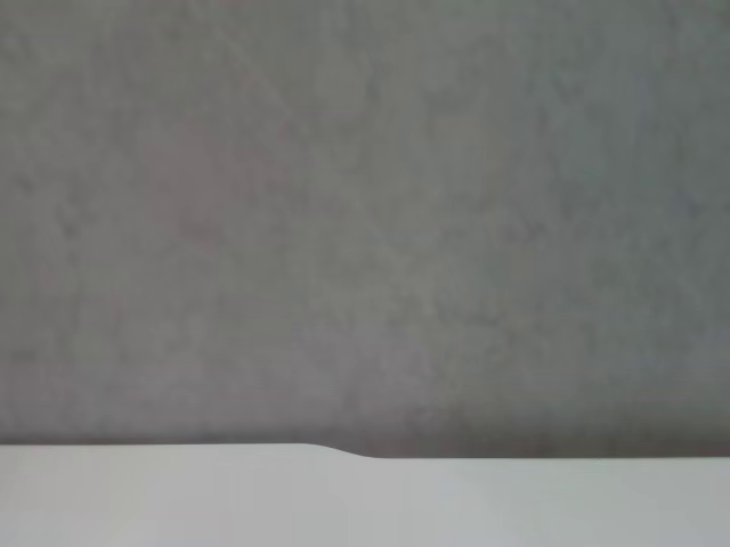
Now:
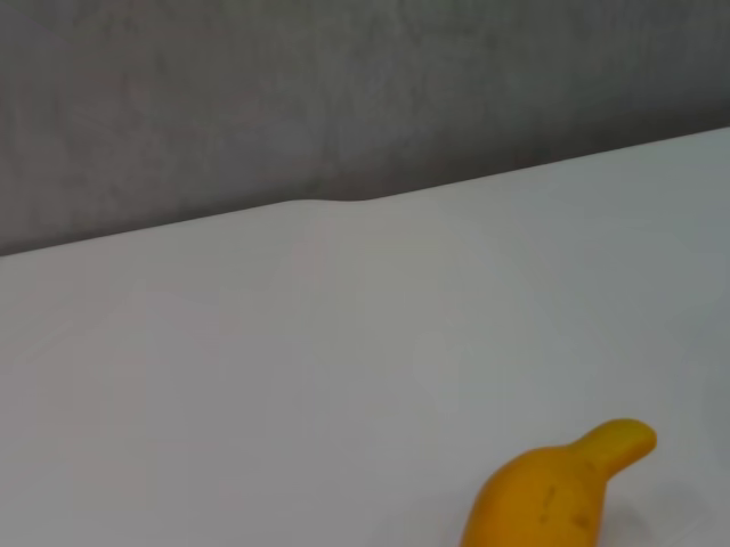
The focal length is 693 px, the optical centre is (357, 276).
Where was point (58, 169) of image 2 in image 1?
[99, 375]
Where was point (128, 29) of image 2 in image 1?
[199, 269]
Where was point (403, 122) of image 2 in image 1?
[419, 390]
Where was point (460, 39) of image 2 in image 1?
[481, 329]
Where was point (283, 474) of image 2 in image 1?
out of view
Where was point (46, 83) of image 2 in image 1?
[114, 300]
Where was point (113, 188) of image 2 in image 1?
[141, 401]
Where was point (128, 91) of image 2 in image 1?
[183, 319]
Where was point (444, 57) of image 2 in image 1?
[465, 341]
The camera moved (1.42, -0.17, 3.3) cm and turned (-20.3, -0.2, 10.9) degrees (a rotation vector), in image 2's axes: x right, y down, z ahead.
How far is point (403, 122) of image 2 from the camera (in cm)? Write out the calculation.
In image 1: (419, 390)
Lens distortion: small
With the camera's turn undone = (419, 390) rotated by (20.3, 0.2, -10.9) degrees = (419, 129)
Shift in x = 419 − 403 = 16 px
Pixels from centre = 419 − 357 = 62 px
Depth = (focal length × move right − pixels from centre × move ahead) ÷ shift = (693 × 1.42 − 62 × 3.3) ÷ 16 = (984.06 − 204.6) ÷ 16 = 779.46 ÷ 16 = 48.7 cm
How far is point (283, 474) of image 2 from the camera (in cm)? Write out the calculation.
In image 1: out of view, so can't triangulate
Depth by eye ≈ 32.2 cm
